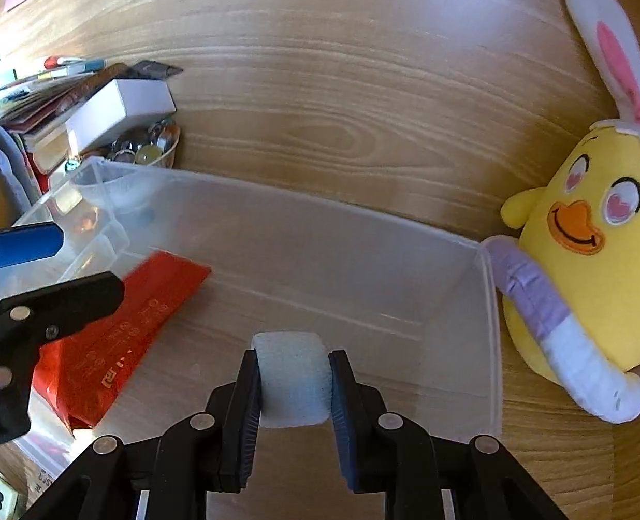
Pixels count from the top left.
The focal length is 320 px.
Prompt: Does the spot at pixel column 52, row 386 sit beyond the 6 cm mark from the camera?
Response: Yep.

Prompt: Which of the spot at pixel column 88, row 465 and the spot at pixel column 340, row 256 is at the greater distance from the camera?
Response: The spot at pixel column 340, row 256.

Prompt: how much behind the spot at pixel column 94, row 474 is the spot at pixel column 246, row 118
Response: 20.2 cm.

